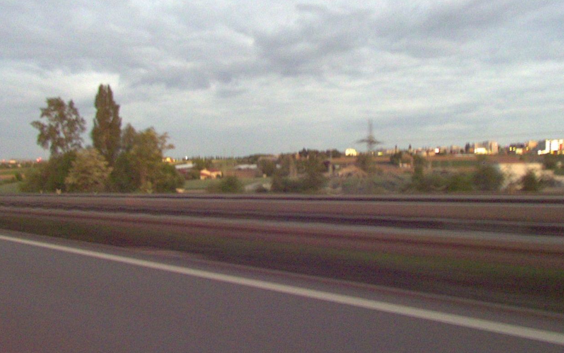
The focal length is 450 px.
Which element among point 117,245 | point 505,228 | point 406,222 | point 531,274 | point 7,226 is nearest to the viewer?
point 531,274

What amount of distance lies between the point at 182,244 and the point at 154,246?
2.27ft

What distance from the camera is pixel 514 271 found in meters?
6.77

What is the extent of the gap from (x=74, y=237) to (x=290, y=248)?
7.68 meters

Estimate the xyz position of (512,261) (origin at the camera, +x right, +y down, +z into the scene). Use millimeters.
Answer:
(2853, 1024, 5661)

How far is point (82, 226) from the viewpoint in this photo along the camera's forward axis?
13971 mm

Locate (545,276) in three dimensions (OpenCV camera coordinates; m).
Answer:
(3.75, 1.37, 6.49)

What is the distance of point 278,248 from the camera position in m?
9.36

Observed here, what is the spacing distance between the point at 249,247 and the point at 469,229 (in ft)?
14.9

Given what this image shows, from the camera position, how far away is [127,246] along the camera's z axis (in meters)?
10.9

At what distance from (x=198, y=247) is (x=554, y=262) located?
24.2 ft

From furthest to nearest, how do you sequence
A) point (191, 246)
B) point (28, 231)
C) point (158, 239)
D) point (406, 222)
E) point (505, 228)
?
1. point (28, 231)
2. point (158, 239)
3. point (191, 246)
4. point (406, 222)
5. point (505, 228)

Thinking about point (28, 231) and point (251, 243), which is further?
point (28, 231)

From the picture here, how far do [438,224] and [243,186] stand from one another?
61134 mm

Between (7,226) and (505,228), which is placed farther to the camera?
(7,226)

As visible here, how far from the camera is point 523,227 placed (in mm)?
8439

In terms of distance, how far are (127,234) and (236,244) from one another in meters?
4.31

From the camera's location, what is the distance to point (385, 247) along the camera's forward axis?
6.76 meters

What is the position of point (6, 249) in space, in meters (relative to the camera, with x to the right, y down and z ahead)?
(-7.20, 1.83, 11.67)

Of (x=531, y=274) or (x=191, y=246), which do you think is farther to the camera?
(x=191, y=246)

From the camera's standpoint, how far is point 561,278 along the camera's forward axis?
5.63 metres

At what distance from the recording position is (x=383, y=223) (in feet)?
33.4

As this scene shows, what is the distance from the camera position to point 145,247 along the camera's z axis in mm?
10861
